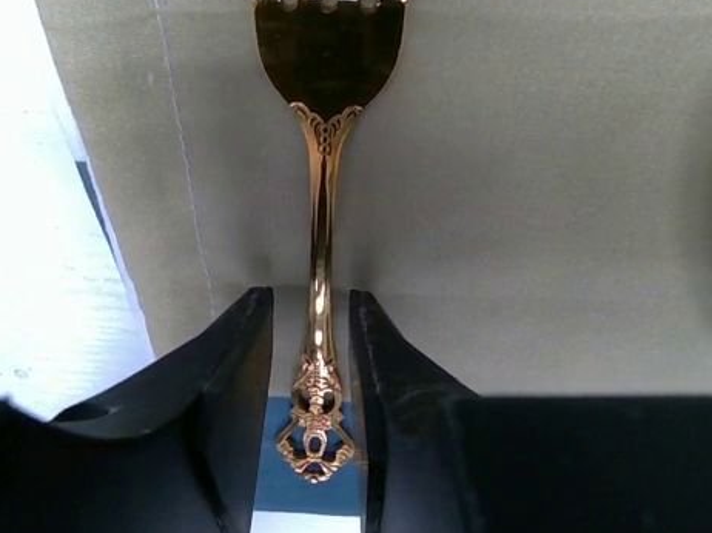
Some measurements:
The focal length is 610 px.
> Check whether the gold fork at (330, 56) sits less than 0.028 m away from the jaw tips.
no
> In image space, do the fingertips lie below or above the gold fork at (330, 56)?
below
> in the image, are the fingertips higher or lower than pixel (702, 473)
higher
